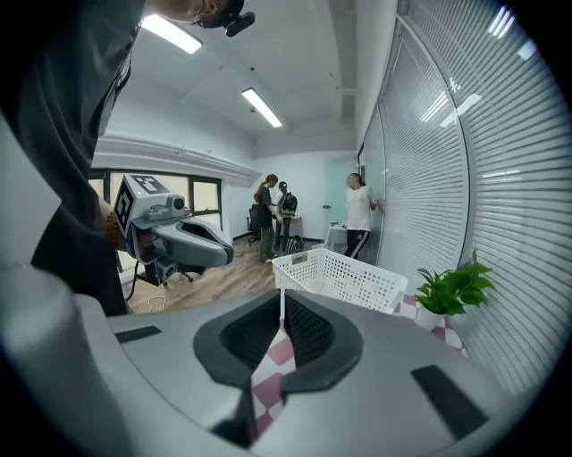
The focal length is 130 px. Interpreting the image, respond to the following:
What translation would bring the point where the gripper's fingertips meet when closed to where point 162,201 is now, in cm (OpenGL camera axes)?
(-17.8, 8.9, -5.2)

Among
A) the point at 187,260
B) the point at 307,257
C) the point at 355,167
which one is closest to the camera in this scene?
the point at 187,260

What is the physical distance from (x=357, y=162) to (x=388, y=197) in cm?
245.5

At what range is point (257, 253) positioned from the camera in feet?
9.652

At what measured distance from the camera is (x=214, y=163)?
2577 mm

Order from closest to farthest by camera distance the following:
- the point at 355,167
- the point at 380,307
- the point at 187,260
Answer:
the point at 187,260, the point at 380,307, the point at 355,167

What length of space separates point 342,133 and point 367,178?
76.20 inches

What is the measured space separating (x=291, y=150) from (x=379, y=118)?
2.813m

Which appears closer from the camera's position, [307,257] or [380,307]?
[380,307]

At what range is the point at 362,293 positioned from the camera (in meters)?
0.406

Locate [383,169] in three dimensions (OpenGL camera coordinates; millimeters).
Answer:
(1150, 657, -1304)

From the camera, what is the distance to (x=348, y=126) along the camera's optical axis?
3.016 m

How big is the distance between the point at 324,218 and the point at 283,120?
2.951 metres

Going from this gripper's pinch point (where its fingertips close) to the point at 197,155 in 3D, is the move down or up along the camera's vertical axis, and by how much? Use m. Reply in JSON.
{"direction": "up", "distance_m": 1.306}

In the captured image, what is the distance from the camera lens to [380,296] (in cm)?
35.1

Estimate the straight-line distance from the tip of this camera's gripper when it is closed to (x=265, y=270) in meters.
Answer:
2.254

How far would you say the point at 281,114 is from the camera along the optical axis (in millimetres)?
2957

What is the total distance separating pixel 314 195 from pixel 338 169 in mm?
981

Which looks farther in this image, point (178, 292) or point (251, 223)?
point (251, 223)

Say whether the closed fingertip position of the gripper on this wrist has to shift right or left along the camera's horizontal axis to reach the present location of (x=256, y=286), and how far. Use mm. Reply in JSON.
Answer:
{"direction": "left", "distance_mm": 407}

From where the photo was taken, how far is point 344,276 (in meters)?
0.473

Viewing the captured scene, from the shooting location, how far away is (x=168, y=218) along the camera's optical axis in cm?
15.7

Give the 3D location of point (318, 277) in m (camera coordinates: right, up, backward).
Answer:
(0.148, -0.236, -0.575)

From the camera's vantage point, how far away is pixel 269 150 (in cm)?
389.4

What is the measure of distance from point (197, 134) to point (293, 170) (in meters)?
2.600

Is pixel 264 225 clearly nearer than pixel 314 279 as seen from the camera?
No

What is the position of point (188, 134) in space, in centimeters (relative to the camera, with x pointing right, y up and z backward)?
(-197.7, 184.3, -205.4)
